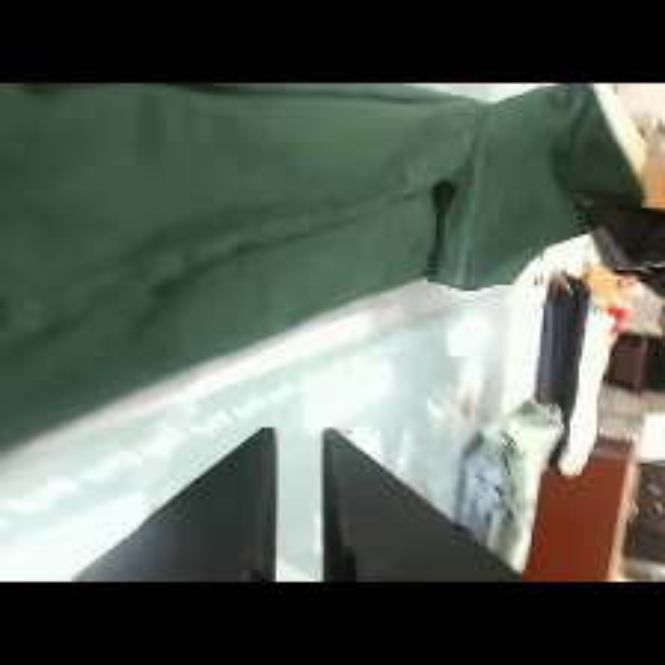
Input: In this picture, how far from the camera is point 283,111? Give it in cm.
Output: It's roughly 36 cm from the lens.
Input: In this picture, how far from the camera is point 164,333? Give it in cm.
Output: It's roughly 31 cm from the lens.
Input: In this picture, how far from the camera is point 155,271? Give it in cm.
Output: It's roughly 30 cm from the lens.
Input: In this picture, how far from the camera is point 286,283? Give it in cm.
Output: It's roughly 39 cm from the lens.
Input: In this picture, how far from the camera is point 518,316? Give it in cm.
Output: It's roughly 96 cm from the lens.
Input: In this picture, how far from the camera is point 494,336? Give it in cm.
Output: It's roughly 86 cm from the lens.
